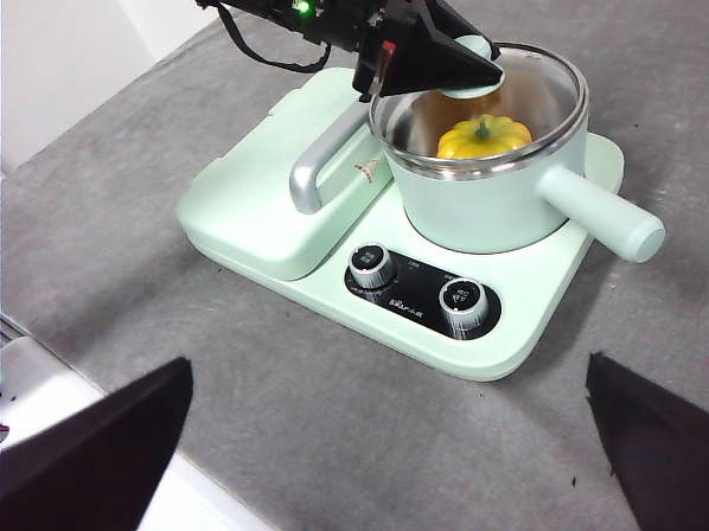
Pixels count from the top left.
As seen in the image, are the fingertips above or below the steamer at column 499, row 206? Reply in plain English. In the image, the fingertips are below the steamer at column 499, row 206.
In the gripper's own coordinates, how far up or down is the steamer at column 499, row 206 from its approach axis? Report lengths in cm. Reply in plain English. The up/down move of the end effector in its own frame that lines it up with the steamer at column 499, row 206 is 4.0 cm down.
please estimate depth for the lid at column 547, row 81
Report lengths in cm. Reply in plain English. Along the camera's viewing axis, the lid at column 547, row 81 is 41.6 cm out.
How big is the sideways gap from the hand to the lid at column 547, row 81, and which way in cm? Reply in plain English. Centering the tool tip on the lid at column 547, row 81 calls for a sideways translation of 12.2 cm right.
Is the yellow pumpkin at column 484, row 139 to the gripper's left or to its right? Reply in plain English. The yellow pumpkin at column 484, row 139 lies to the gripper's right.
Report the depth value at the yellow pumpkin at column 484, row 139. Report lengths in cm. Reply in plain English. The yellow pumpkin at column 484, row 139 is at a depth of 42.7 cm.
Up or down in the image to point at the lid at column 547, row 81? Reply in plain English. In the wrist camera image, pointing straight at the lid at column 547, row 81 requires the gripper to move up.
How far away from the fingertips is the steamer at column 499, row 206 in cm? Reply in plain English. The steamer at column 499, row 206 sits 27.3 cm from the gripper's fingertips.
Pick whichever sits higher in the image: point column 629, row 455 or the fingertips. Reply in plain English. The fingertips are higher in the image.
